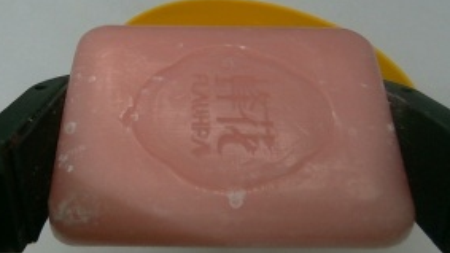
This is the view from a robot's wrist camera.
Operator: In this image, is the pink soap located at x=226, y=137 narrower than 9.6 centimeters? Return JSON.
Robot: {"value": true}
Operator: The pink soap located at x=226, y=137: how long? Use centimeters. Return JSON.
Robot: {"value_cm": 7.3}
